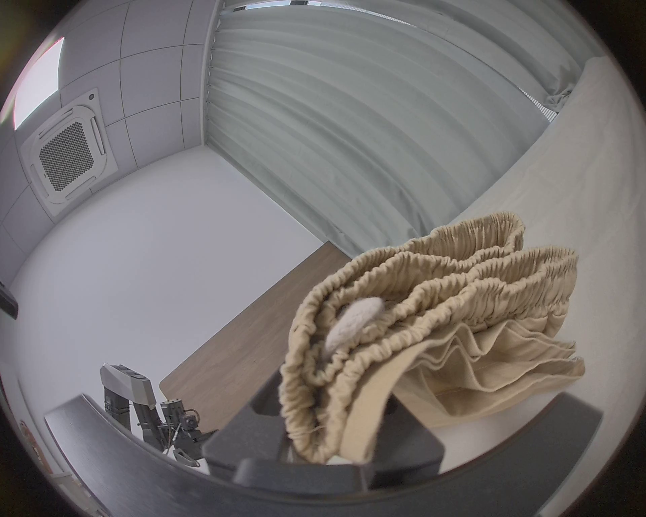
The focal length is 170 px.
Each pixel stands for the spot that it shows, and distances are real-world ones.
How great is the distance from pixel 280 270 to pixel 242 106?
1.438 m

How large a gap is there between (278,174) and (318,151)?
448 mm

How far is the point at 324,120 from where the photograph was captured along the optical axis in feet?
2.858

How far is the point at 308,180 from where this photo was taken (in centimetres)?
122.1

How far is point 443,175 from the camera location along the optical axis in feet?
2.305

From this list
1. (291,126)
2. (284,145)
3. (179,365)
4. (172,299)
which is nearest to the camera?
(179,365)

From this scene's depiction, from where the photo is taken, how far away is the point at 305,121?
938mm

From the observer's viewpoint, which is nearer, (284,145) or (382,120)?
(382,120)

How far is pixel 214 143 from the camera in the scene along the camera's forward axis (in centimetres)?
158.9

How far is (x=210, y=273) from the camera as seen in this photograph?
3.343ft

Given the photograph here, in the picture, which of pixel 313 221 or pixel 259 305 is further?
pixel 313 221

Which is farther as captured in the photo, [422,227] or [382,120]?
[422,227]

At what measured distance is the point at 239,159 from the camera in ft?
4.903

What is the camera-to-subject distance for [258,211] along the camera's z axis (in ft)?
4.663

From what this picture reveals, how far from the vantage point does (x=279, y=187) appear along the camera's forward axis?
4.599ft

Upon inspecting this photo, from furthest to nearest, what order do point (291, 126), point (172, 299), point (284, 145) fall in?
point (284, 145), point (291, 126), point (172, 299)

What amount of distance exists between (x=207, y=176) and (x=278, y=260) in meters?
1.209

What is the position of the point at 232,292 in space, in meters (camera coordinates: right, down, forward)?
(-0.565, 0.206, 1.013)

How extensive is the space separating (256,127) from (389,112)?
1.061 meters

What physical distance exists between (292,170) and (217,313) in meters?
1.124

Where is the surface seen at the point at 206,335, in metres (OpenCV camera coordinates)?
(-0.655, 0.425, 0.824)

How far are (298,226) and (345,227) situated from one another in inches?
17.11

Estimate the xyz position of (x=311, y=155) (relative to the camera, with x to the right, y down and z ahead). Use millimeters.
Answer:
(-75, -710, 1085)
